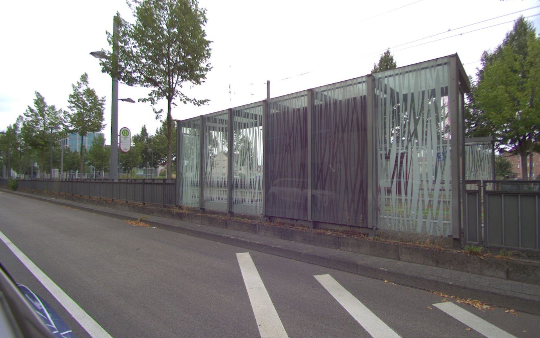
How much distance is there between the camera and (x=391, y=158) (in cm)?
456

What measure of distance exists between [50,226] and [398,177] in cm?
974

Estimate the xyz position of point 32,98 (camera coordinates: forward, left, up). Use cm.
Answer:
(2223, 1846, 533)

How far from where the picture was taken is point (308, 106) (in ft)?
18.6

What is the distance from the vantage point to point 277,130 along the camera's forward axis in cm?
622

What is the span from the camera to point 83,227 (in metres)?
8.40

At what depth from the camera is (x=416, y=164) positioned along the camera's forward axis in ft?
14.0

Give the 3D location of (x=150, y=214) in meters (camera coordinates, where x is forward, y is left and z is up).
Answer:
(9.30, 3.83, -1.49)

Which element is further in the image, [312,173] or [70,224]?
[70,224]

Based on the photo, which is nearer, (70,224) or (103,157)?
(70,224)

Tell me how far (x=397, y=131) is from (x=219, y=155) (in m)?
4.48

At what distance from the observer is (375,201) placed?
15.3 ft

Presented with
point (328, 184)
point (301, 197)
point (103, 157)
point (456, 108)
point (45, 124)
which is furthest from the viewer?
point (103, 157)

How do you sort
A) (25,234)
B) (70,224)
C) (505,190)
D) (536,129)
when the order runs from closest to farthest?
(505,190)
(25,234)
(70,224)
(536,129)

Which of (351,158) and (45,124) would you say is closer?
(351,158)

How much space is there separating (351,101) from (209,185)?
173 inches

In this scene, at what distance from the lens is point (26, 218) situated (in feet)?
34.2

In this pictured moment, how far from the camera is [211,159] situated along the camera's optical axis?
752 cm

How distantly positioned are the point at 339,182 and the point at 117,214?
8.41m

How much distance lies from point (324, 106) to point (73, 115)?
1557 centimetres

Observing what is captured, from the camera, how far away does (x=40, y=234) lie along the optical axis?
735 centimetres

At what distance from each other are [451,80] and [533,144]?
1194 centimetres

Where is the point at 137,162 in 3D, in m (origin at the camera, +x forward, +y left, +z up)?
(37.89, 17.39, 0.73)
